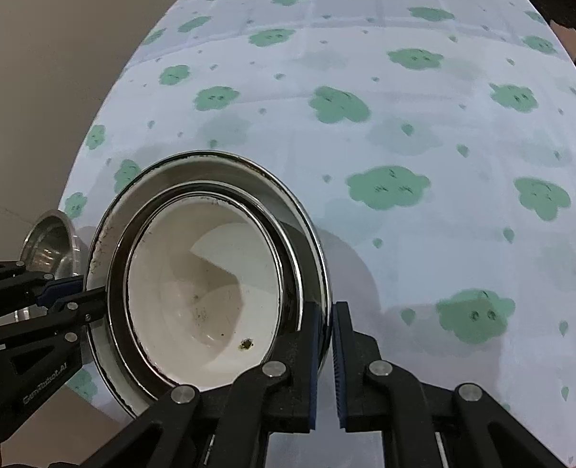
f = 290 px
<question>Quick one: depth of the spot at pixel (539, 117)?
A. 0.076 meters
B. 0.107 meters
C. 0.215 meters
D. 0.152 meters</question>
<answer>C</answer>
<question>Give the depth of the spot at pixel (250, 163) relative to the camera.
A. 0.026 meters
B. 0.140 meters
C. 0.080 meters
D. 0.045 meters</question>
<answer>B</answer>
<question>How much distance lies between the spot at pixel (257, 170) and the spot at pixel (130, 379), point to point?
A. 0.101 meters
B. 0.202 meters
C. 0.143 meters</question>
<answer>C</answer>
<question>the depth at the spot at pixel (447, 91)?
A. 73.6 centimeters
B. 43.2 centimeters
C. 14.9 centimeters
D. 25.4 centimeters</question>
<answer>D</answer>
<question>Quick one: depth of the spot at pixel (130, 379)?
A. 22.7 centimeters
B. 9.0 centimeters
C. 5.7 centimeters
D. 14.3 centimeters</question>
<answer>D</answer>
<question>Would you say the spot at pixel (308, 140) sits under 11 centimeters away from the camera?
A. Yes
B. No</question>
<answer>B</answer>
